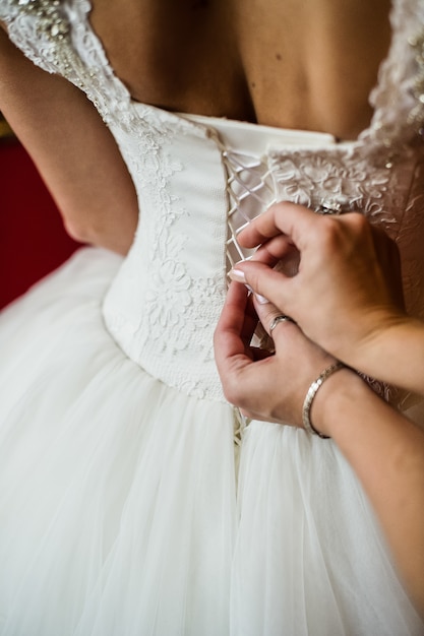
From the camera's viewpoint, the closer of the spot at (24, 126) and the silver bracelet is the silver bracelet.
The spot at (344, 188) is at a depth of 68.4 centimetres.
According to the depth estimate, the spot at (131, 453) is 79.6 centimetres from the camera.
